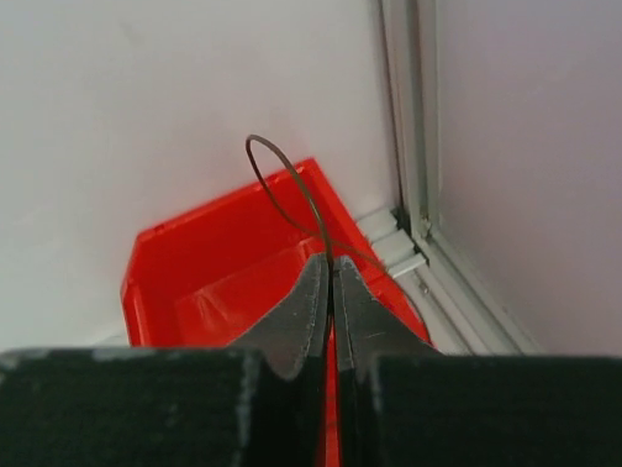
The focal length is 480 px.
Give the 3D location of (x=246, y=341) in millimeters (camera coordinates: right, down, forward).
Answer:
(-11, 18, 84)

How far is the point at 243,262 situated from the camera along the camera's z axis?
15.20 inches

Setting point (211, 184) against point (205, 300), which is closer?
point (211, 184)

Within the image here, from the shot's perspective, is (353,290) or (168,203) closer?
(353,290)

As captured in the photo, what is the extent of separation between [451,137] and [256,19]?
15.7 centimetres

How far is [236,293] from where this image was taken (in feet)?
1.256

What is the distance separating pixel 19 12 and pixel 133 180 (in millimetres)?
116

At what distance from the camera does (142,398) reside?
33mm

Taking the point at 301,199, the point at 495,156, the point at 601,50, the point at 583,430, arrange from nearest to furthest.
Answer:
the point at 583,430
the point at 601,50
the point at 495,156
the point at 301,199

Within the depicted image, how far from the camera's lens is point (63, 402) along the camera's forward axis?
34 millimetres

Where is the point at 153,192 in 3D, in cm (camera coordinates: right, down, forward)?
(-10.7, -2.8, 33.2)

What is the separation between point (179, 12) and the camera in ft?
0.853

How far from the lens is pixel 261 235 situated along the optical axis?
377 mm

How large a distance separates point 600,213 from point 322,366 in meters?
0.214

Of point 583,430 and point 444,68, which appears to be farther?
point 444,68

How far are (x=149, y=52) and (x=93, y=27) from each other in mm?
31

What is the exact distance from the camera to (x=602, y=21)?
0.181 metres

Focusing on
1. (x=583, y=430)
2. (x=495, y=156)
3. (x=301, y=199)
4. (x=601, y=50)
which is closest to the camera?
(x=583, y=430)

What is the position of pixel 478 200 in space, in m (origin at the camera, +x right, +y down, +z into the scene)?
(0.122, -0.024, 0.346)

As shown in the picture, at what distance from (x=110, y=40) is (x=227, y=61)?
0.065 metres

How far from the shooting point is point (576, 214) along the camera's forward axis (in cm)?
24.9

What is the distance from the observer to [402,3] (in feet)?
0.945

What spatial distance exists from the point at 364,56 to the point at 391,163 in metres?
0.107
